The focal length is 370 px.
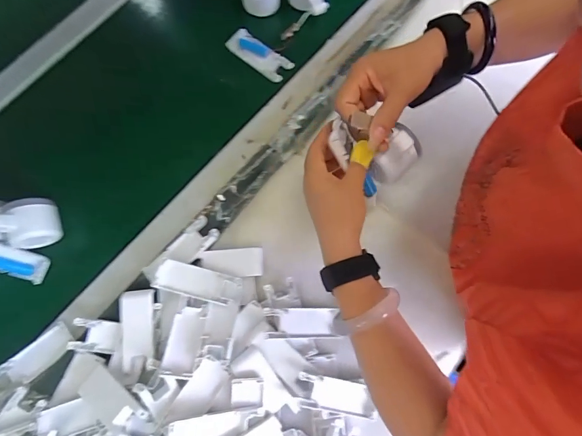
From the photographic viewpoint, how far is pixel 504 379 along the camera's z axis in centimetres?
18.2

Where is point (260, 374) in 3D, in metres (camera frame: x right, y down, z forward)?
(-0.036, 0.194, 0.460)

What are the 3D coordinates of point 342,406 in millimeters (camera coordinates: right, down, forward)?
(65, 231, 449)

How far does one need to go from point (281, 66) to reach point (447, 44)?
0.295 m

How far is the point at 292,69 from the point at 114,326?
45.1 centimetres

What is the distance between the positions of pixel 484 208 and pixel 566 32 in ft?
0.818

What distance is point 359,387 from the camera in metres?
0.453

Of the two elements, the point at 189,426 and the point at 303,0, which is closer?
the point at 189,426

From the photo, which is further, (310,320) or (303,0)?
(303,0)

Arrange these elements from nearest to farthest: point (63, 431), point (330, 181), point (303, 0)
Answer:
point (330, 181) < point (63, 431) < point (303, 0)

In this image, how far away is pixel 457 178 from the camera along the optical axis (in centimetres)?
54.3

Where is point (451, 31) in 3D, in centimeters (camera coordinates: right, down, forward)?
(16.0, -18.5, 35.3)

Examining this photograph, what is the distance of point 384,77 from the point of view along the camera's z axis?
1.149 feet

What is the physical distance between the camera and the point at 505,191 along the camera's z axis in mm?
264

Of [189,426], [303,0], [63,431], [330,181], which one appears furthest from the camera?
[303,0]

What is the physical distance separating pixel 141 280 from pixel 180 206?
0.116m

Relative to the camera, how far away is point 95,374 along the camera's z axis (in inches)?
18.60

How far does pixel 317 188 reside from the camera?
37.0 centimetres

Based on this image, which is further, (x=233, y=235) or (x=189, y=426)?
(x=233, y=235)

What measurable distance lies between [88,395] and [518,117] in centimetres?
55.5

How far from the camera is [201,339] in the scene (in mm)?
467

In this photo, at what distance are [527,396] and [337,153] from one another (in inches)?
10.42

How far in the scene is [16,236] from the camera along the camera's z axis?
49.6 centimetres
